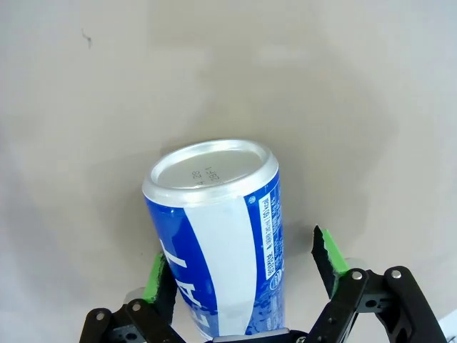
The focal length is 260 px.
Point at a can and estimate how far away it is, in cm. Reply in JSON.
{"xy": [211, 193], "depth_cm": 7.4}
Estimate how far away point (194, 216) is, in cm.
7.5
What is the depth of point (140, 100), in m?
0.108
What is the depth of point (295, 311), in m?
0.177
